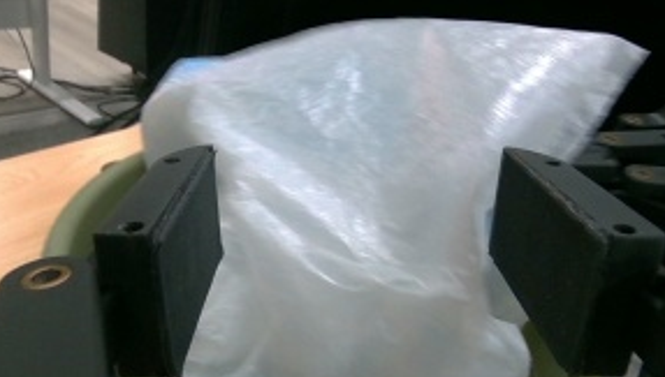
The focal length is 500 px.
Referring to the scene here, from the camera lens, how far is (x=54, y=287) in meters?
0.073

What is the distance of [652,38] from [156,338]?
3.879 ft

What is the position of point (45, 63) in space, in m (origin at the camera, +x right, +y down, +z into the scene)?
(-1.098, -0.479, 1.902)

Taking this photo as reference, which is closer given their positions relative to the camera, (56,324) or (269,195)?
(56,324)

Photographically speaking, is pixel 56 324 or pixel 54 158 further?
pixel 54 158

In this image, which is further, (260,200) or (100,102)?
(100,102)

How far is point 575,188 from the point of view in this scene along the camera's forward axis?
92 millimetres

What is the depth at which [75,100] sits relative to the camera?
192.9cm

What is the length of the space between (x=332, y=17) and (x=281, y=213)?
1436mm

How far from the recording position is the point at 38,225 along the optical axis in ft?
1.507

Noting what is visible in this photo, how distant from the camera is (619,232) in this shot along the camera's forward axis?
80 millimetres

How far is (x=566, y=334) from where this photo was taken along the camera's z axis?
3.45 inches

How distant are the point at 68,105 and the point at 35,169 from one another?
1.556 m

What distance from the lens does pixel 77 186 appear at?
523 millimetres

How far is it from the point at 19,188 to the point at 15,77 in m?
1.803

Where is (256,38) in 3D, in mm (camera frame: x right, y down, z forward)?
(-256, -505, 1686)

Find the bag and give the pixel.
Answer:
[383,223]

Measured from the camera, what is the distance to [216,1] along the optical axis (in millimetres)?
1569
